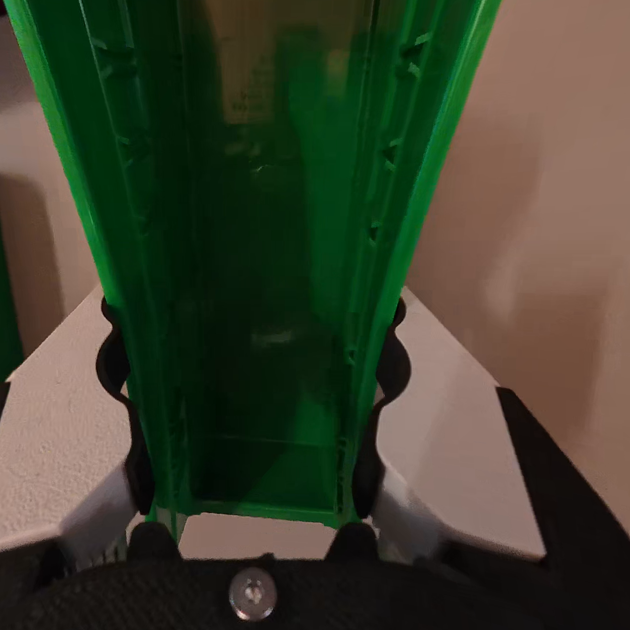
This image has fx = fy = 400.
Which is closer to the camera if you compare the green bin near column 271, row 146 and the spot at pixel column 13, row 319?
The green bin near column 271, row 146
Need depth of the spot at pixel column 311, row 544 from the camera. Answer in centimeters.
Roughly 37.6 cm
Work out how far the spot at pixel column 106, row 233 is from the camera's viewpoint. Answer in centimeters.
Roughly 10.3 cm
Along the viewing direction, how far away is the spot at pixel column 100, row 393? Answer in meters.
Roughly 0.077 m
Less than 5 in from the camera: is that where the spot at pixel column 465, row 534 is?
Yes
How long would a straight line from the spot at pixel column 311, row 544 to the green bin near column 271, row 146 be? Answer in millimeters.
Roughly 352 mm
